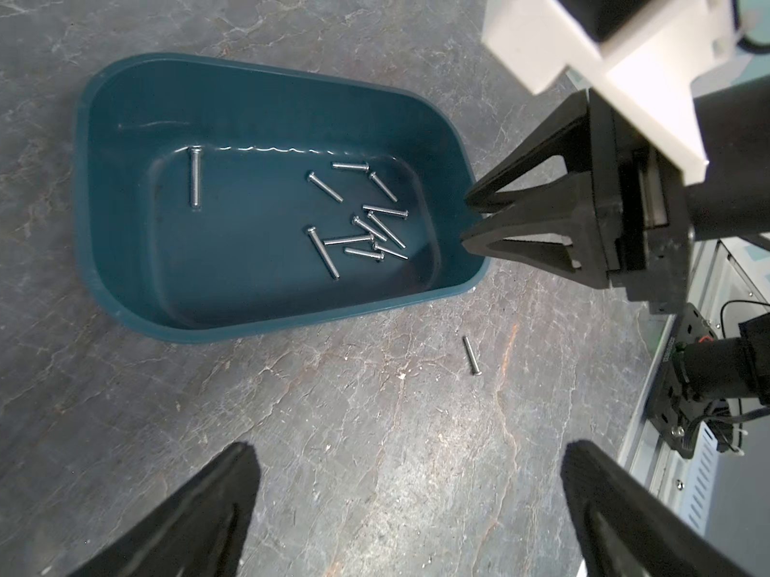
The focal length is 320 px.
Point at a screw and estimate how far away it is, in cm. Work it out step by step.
Pixel: (310, 229)
Edge pixels: (309, 227), (336, 279)
Size in the image = √((336 − 309)² + (279 − 227)²) = 59 px
Real size ≈ 4.4 cm
Depth = focal length × real size / size in the image = 320 × 4.4 / 59 = 23.9 cm
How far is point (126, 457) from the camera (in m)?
0.176
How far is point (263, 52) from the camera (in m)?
0.294
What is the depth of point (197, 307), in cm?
20.8
